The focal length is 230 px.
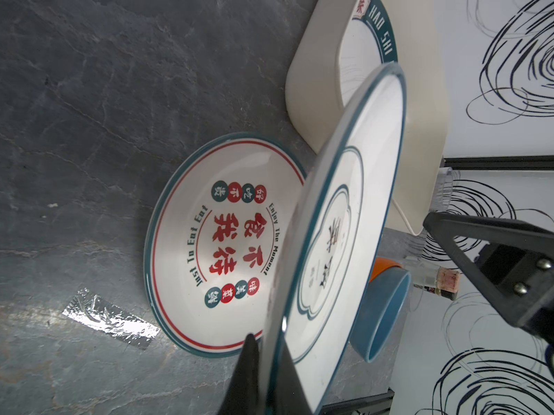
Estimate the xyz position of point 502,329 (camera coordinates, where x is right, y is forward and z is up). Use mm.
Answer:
(586, 631, -298)

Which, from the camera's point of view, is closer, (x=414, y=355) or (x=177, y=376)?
(x=177, y=376)

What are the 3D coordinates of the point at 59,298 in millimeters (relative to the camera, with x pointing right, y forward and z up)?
(-142, 143, -56)

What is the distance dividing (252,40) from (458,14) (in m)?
0.526

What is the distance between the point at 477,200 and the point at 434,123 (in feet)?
1.543

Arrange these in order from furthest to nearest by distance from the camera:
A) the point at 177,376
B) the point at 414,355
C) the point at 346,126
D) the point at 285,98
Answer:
the point at 414,355 → the point at 285,98 → the point at 177,376 → the point at 346,126

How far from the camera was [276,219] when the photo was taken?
0.268 meters

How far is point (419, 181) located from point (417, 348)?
1.708 ft

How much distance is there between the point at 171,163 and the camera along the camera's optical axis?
0.608 feet

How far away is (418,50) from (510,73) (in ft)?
1.166

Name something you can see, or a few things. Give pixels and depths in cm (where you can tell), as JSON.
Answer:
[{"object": "blue bowl", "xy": [384, 315]}, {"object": "plastic bin", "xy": [309, 90], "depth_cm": 22.7}, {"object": "teal-lined plate", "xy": [341, 233], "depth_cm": 14.1}, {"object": "orange bowl", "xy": [381, 267]}, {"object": "red-character plate", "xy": [223, 244], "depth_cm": 22.0}]

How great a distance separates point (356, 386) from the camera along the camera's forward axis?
0.503m

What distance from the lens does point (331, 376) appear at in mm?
184

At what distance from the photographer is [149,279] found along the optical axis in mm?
160

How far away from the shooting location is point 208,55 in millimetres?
198

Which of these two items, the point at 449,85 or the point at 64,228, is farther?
the point at 449,85

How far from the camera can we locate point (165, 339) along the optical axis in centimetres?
19.6

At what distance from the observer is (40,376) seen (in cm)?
13.9
